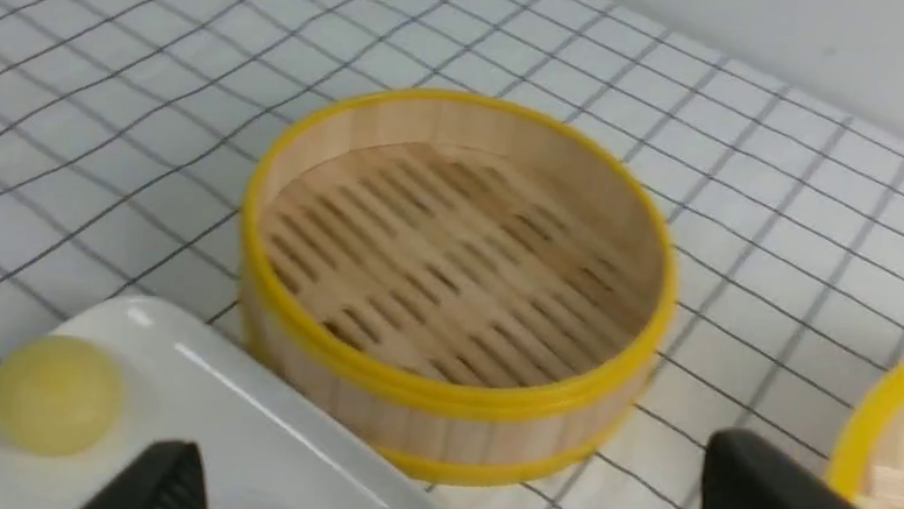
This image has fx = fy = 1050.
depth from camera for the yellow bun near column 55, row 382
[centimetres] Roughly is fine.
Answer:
47 centimetres
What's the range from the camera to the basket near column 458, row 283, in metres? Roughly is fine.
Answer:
0.56 metres
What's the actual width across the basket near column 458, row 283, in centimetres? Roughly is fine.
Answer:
23 centimetres
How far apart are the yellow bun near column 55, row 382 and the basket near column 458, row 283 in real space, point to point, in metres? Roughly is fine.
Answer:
0.21 metres
